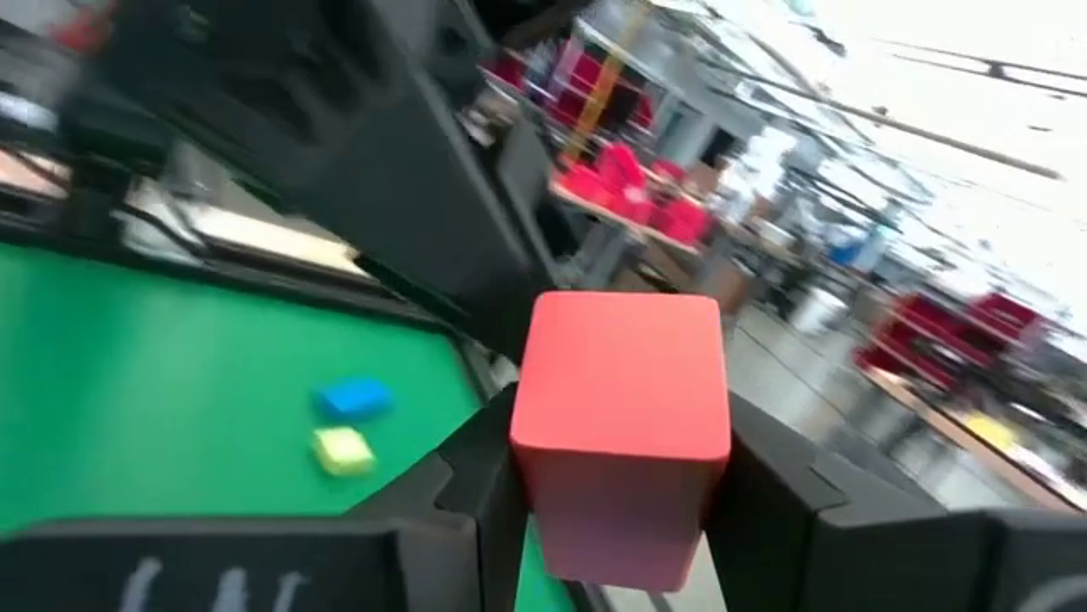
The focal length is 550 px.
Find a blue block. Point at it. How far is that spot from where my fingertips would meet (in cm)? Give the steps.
Where the fingertips would meet: pixel (599, 401), depth ≈ 10.9 cm
Blue block: pixel (357, 398), depth ≈ 46.4 cm
Ahead = object depth − fingertip depth = 46.4 − 10.9 = 35.5 cm
Right of the fingertips ≈ -17.1 cm
Down from the fingertips ≈ 5.9 cm
Distance = √(ahead² + right² + down²) = √(35.5² + (-17.1)² + 5.9²) = 39.8 cm
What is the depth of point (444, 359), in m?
0.614
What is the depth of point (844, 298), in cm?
451.7
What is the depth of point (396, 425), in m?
0.482
